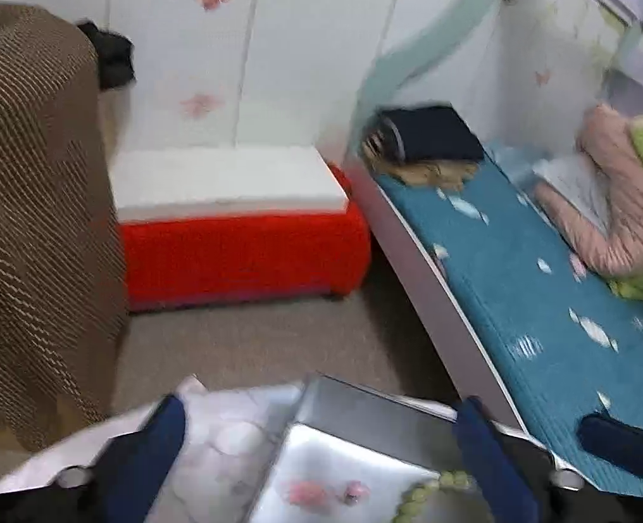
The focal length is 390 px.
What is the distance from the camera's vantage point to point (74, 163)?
1.842 feet

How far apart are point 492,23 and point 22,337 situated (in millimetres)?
1485

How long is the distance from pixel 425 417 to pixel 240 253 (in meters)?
0.87

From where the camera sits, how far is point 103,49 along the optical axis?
2.168 feet

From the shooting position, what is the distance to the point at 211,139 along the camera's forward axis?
1.12 m

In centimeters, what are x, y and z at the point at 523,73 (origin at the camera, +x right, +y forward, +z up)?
(75.5, 120.6, 72.9)

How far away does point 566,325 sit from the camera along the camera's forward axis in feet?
2.57

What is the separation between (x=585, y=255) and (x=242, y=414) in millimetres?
1158

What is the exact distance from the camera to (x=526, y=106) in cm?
131.3

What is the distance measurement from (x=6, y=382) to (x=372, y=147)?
3.545 ft

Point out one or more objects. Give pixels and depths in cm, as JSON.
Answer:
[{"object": "small pink earring", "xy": [314, 492], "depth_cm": 19.3}, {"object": "bed", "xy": [574, 318], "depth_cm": 81.0}, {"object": "grey open box", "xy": [321, 413], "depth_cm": 20.6}]

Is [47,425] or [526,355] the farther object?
[526,355]

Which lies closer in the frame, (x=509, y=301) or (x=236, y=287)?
(x=509, y=301)

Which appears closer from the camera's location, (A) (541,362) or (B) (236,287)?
(A) (541,362)

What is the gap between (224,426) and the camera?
217 millimetres

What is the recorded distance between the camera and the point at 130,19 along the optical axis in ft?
2.59

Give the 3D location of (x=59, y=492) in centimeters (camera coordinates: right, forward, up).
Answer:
(-6.0, 6.1, -5.0)

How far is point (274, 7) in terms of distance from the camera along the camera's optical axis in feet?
2.95
